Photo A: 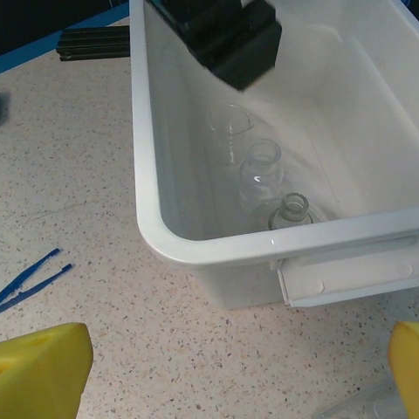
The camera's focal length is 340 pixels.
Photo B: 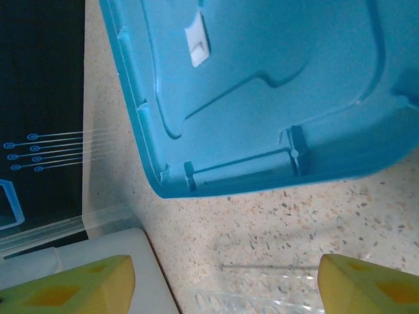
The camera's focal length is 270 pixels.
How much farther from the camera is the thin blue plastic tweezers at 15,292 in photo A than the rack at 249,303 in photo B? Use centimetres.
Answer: 13.3 centimeters
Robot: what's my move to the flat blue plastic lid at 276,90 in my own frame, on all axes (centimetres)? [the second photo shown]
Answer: right by 2.5 centimeters, then up by 4.8 centimeters, then forward by 6.8 centimeters
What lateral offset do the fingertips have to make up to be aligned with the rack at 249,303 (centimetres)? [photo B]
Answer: right by 1.9 centimeters
